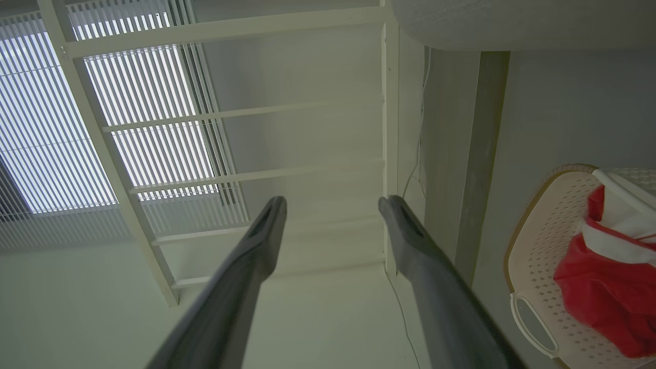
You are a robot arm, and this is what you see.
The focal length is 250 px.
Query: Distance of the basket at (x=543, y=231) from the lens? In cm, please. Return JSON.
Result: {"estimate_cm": 40.9}
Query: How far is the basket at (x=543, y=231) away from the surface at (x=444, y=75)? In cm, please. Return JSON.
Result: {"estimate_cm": 41.0}
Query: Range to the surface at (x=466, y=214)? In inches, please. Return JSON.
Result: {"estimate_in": 28.5}
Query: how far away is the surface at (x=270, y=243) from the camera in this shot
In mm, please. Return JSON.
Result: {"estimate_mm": 83}
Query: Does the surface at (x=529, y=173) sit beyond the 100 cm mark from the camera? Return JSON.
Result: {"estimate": false}
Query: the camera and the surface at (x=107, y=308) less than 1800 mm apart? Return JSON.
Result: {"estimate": true}
